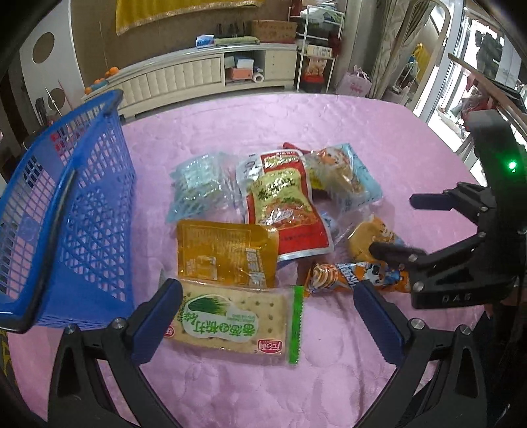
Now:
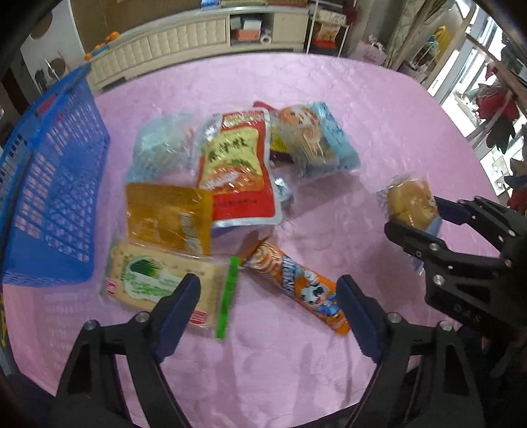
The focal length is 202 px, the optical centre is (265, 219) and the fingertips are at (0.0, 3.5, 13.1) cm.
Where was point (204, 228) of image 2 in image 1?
[270, 262]
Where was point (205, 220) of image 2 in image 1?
[271, 254]
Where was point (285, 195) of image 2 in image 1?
[333, 227]
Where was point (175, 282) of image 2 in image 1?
[244, 316]
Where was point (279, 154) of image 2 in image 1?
[316, 191]
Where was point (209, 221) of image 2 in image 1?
[275, 255]
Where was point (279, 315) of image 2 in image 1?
[345, 330]
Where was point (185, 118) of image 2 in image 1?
[222, 157]
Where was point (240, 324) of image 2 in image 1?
[310, 346]
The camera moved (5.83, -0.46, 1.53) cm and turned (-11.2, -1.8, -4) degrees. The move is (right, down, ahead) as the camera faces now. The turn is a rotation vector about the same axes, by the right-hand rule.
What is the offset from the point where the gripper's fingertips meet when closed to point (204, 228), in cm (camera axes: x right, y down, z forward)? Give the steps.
Same point in image 1: (270, 262)
Lens distortion: small
Corrected for the turn = (270, 262) rotated by (11.2, 1.8, 4) degrees = (275, 222)
Shift in x = 275 - 204 = 71 px
Pixels from centre = 275 - 265 = 10 px
Depth = (focal length * move right - pixels from centre * move ahead) / shift = (202 * 5.83 - 10 * 1.53) / 71 = (1177.66 - 15.3) / 71 = 1162.36 / 71 = 16.4 cm
Right of the camera ≈ -5.1 cm
Down from the camera ≈ 0.7 cm
From the fingertips = (right, down, depth) - fingertips = (-5.1, 0.7, 16.4) - (0.0, 3.5, 13.1) = (-5.1, -2.8, 3.3) cm
Between the fingers? no
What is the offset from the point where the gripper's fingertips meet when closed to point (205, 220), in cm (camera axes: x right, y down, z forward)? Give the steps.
Same point in image 1: (271, 254)
Lens distortion: small
Corrected for the turn = (271, 254) rotated by (11.2, 1.8, 4) degrees = (276, 215)
Shift in x = 276 - 205 = 71 px
Pixels from centre = 276 - 265 = 11 px
Depth = (focal length * move right - pixels from centre * move ahead) / shift = (202 * 5.83 - 11 * 1.53) / 71 = (1177.66 - 16.83) / 71 = 1160.83 / 71 = 16.3 cm
Right of the camera ≈ -5.1 cm
Down from the camera ≈ 0.1 cm
From the fingertips = (right, down, depth) - fingertips = (-5.1, 0.1, 16.3) - (0.0, 3.5, 13.1) = (-5.1, -3.4, 3.2) cm
Between the fingers? no
